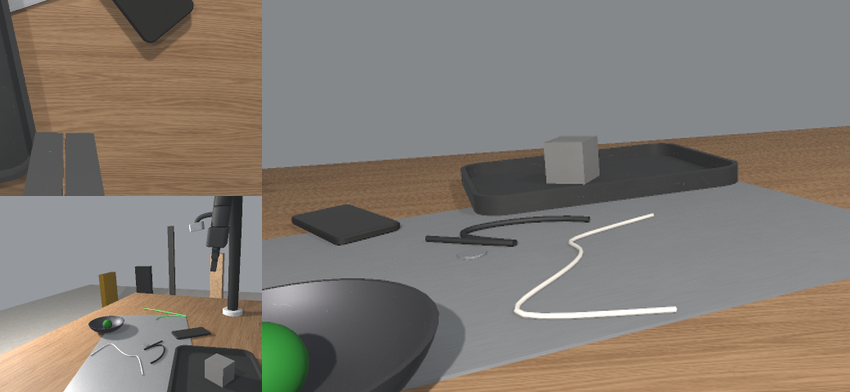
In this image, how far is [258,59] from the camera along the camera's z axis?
1.492 ft

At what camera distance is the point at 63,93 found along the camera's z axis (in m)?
0.40

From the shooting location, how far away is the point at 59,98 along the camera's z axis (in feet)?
1.30

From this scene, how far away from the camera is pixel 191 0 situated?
40.7cm
